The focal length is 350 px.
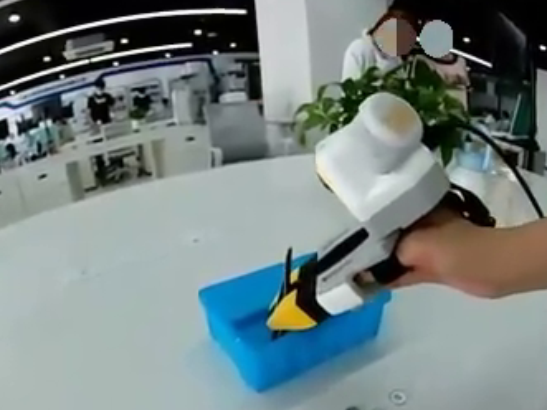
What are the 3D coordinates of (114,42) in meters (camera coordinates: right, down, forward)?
(-2.313, -2.719, 4.660)

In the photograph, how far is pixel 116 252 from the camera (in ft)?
1.936

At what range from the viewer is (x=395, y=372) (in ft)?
0.968

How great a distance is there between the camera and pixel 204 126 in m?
2.770

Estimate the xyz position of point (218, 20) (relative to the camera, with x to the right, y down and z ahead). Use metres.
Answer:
(-0.783, -3.089, 5.115)

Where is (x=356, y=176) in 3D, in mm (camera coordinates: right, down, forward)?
(50, -19, 210)

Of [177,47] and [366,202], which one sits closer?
[366,202]

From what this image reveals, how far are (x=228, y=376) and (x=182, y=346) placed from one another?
0.072 m

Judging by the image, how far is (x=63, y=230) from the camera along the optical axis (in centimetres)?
73.7

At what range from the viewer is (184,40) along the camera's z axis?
16.560 feet

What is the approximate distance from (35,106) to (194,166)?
3588mm

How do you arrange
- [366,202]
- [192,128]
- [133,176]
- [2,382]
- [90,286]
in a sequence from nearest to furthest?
[366,202]
[2,382]
[90,286]
[192,128]
[133,176]

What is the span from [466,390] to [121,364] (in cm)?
35.9

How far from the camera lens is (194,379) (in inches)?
11.67

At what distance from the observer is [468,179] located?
2.449 ft

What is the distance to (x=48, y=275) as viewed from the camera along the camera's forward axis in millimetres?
525

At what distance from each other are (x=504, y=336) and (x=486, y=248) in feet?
0.751

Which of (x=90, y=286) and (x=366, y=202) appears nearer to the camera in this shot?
(x=366, y=202)

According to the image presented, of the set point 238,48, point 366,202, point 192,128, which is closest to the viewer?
point 366,202

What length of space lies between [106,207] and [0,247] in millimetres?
313

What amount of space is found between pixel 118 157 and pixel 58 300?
14.459ft

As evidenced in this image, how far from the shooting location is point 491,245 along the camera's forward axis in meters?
0.199

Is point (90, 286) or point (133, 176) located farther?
point (133, 176)
